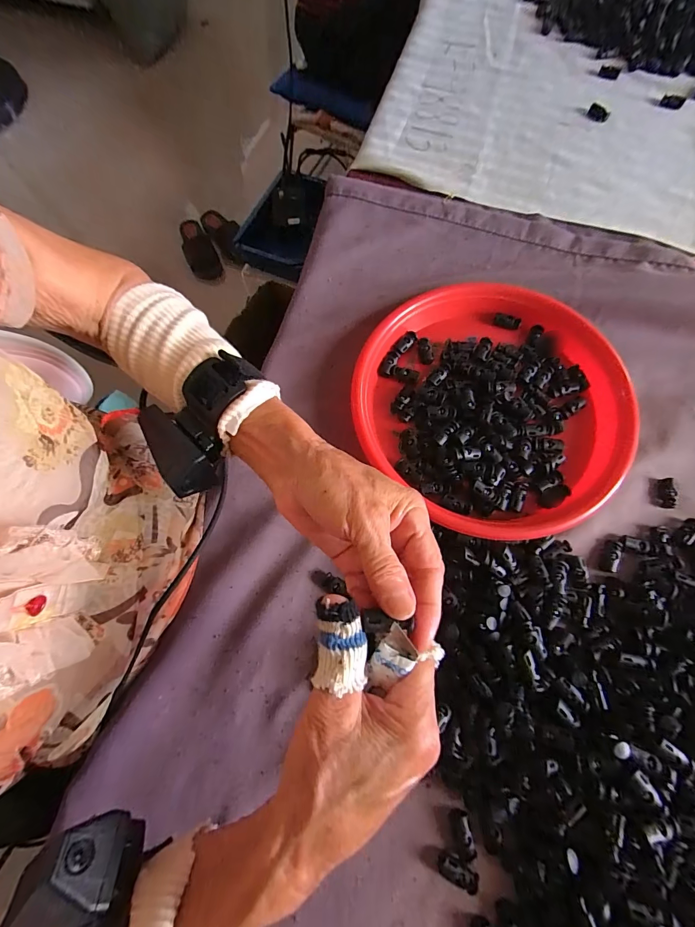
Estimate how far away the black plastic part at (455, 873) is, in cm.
26.1
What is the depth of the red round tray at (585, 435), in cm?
35.7
